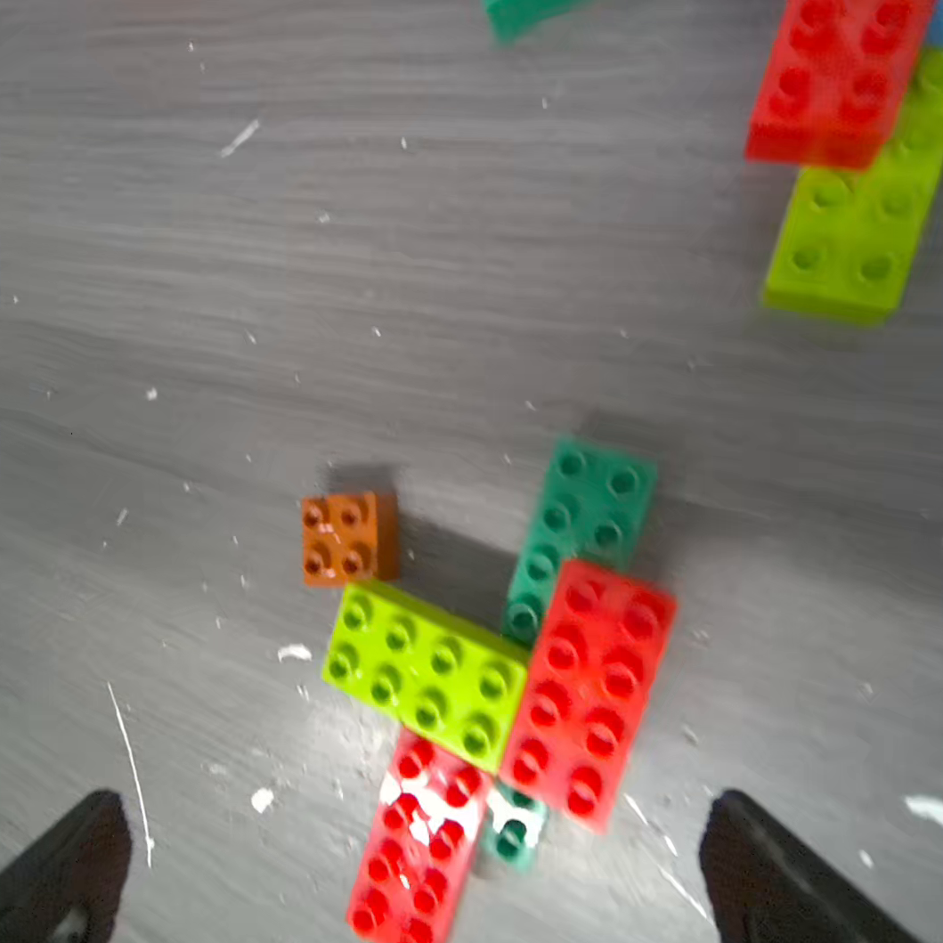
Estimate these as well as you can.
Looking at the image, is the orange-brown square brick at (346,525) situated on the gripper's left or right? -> Left
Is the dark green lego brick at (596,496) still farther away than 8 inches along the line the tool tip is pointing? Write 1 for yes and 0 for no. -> 0
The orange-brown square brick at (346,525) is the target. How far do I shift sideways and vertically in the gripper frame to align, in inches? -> Left: 1.2 inches, down: 1.0 inches
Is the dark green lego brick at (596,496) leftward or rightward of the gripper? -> Right
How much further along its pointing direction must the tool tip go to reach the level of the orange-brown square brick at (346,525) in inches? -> 4.9 inches
